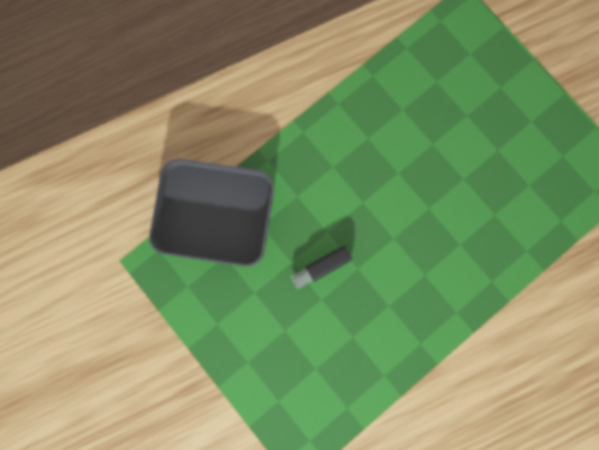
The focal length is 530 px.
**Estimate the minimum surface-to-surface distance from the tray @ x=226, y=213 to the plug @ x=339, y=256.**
29 mm

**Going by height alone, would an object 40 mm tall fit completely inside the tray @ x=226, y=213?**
No

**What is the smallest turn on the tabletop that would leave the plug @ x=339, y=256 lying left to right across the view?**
29 deg

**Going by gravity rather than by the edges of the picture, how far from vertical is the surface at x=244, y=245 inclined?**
90 deg

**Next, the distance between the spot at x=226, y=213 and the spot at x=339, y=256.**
105 mm

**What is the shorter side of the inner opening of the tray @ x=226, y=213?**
78 mm

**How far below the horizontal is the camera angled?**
86 deg

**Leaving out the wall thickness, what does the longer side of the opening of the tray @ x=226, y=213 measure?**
93 mm

